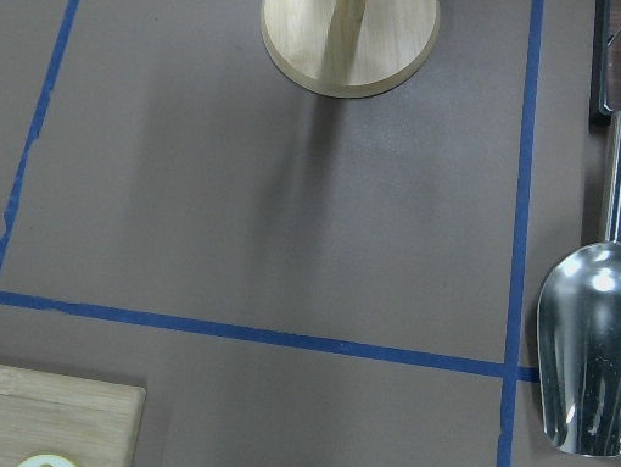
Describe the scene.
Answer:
A grey surface is marked with lines of blue tape. A round wooden base with an upright post is at the top, and a shiny metal scoop lies at the right. Part of a wooden board or block with a pale round item on it shows in the lower left corner.
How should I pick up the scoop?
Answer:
Grip it by its narrow handle, which points toward the top of the photo.
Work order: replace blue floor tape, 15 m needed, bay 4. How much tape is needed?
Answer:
The work order calls for 15 m of tape.
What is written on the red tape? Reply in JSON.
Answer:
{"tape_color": "blue", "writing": null, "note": "The tape is blue, not red, and no writing is visible on it."}
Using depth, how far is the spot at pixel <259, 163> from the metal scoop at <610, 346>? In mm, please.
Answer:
288 mm
